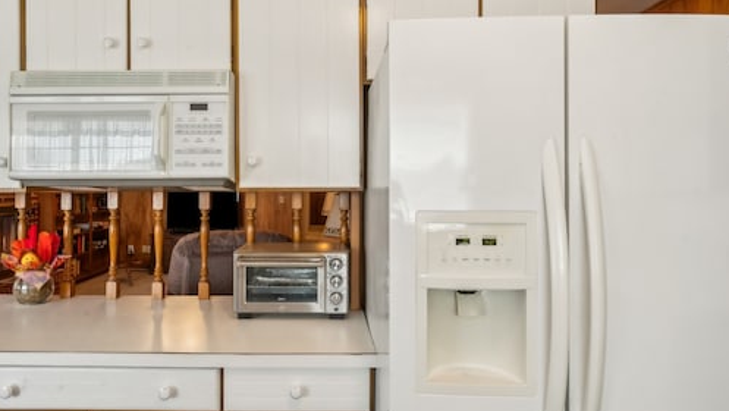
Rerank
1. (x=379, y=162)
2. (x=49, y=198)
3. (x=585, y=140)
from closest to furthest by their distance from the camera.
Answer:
(x=585, y=140), (x=379, y=162), (x=49, y=198)

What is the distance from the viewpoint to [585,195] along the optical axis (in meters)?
1.41

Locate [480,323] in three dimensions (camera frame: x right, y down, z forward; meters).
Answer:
(0.30, 0.30, 1.56)

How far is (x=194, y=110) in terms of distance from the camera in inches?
82.1

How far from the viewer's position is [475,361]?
1.56 meters

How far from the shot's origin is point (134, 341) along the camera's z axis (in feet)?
6.06

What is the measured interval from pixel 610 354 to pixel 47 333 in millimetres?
1677

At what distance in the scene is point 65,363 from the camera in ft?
5.59

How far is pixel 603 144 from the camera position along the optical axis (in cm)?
145

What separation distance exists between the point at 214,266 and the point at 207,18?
1186 millimetres

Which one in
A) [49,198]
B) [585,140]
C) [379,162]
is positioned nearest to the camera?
[585,140]

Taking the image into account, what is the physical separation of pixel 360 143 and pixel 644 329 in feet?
3.68

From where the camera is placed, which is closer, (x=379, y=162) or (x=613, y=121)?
(x=613, y=121)

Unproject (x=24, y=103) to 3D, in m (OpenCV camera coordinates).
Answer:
(-1.19, -0.36, 2.05)

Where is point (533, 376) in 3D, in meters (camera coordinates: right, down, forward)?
(0.40, 0.41, 1.46)

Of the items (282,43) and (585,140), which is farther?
(282,43)

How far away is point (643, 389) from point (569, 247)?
0.38 meters

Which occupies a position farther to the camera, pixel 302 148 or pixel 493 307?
pixel 302 148

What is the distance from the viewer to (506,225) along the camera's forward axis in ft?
4.80

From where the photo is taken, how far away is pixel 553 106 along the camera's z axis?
146 centimetres

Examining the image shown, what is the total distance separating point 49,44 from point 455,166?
1.60m

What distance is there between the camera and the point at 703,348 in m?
1.46

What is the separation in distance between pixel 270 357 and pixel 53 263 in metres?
1.21
